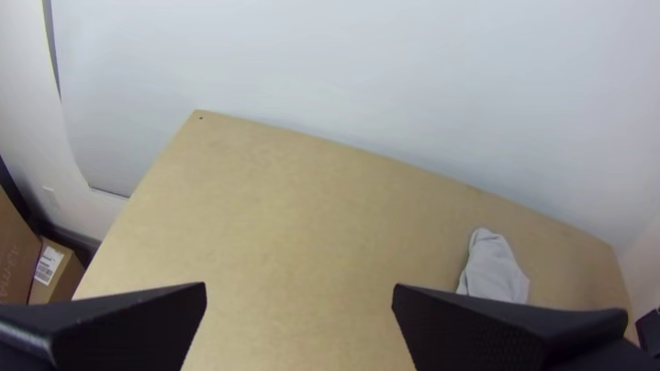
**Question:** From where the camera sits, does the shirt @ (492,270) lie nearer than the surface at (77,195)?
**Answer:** Yes.

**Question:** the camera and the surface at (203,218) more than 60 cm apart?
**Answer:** No.

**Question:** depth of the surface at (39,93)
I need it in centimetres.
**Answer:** 54.7 cm or so.

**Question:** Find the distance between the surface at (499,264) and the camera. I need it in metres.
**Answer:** Roughly 0.412 m from the viewpoint.

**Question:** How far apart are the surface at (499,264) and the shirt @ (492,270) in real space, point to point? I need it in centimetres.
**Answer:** The distance is about 1.6 cm.

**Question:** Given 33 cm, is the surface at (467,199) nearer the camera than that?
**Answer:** No.

